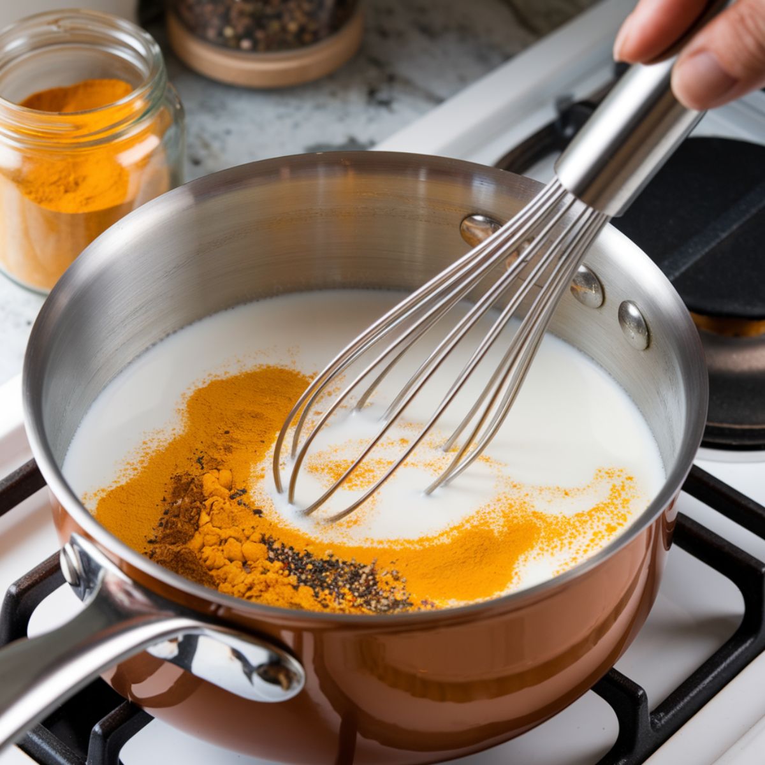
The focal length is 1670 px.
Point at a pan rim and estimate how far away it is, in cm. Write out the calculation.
Location: (298, 615)
Edge pixels: (27, 363), (678, 486)
Span in the image = sqrt((678 - 27)^2 + (486 - 363)^2) = 663 px
Physical span ≈ 17.5 cm
Distance from the camera = focal length * physical span / span in the image = 1670 * 17.5 / 663 = 44.1 cm
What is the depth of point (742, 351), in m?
0.598
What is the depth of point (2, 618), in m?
0.510
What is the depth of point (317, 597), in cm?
48.3
